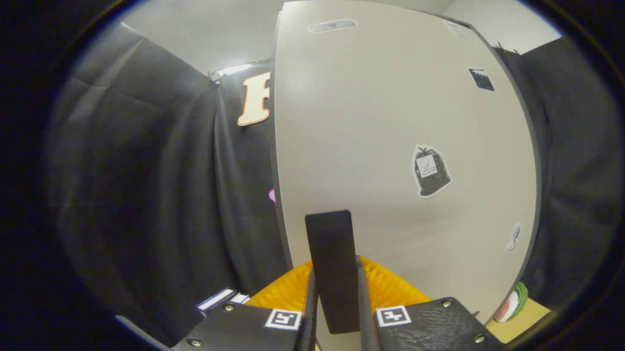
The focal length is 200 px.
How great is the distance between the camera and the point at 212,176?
0.896m

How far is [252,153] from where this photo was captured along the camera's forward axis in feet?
3.109

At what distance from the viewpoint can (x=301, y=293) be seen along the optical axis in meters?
0.092

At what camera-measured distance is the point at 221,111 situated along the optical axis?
95.0 cm

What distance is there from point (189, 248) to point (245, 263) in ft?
0.964

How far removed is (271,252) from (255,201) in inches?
11.00

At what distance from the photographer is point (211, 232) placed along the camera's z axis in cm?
84.9

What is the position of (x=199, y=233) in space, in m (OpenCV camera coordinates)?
(-0.553, 0.309, 0.801)

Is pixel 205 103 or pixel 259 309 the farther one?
pixel 205 103

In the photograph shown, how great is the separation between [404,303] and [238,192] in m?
0.907

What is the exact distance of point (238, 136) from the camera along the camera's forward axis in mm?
969

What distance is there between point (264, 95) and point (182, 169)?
2.196 ft

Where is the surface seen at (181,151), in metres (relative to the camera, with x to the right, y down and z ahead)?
(-0.628, -0.133, 0.779)

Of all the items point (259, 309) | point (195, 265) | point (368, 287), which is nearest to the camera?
point (259, 309)

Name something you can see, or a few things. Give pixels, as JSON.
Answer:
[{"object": "shoe cabinet door", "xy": [400, 137]}, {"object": "dark door handle", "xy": [332, 269]}]

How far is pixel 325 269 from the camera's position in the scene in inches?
4.65

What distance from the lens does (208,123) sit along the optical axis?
0.923m

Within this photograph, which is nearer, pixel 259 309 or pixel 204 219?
pixel 259 309
